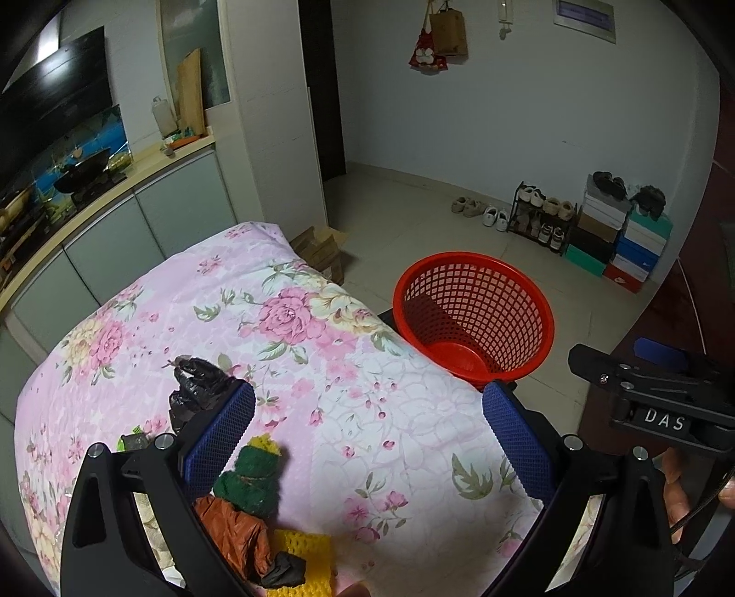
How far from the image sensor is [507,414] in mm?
85

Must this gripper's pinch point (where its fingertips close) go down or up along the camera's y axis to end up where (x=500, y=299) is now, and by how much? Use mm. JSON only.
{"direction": "up", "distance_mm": 43}

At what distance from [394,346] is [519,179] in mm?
1840

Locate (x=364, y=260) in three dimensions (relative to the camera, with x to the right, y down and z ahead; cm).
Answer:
(-0.9, -23.2, 146.8)

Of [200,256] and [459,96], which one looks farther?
[459,96]

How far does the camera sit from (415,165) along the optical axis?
201.5 centimetres

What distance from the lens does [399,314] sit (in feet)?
1.04

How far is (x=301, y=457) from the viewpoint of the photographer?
0.661 feet

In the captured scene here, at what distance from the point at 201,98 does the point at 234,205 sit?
526mm

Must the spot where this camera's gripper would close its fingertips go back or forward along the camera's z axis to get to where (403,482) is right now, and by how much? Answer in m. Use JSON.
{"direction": "forward", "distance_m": 0.052}

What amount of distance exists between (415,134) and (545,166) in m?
0.97

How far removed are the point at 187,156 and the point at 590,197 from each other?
198.6 centimetres

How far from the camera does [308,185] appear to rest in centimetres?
110.9

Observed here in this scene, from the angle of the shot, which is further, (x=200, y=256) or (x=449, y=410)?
(x=200, y=256)

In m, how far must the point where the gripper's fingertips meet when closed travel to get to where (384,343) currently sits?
0.14

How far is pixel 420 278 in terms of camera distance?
385mm

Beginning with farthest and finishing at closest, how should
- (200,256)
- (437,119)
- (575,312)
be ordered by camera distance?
(437,119) → (575,312) → (200,256)

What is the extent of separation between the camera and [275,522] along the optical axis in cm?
16.2

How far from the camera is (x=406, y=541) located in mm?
150

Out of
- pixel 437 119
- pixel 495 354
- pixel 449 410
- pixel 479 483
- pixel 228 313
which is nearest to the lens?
pixel 479 483

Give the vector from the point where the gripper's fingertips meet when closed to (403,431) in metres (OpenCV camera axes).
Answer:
(0.030, 0.067, 0.081)

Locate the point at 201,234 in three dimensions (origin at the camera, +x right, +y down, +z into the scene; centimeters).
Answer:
(-73.2, -31.1, 107.5)

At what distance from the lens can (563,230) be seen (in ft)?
4.47

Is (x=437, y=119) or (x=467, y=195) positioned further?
(x=467, y=195)

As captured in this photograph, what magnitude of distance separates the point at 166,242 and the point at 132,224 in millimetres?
185

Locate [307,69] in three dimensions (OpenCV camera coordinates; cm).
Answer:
(-44.5, -177.8, 154.5)

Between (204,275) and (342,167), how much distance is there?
234.1cm
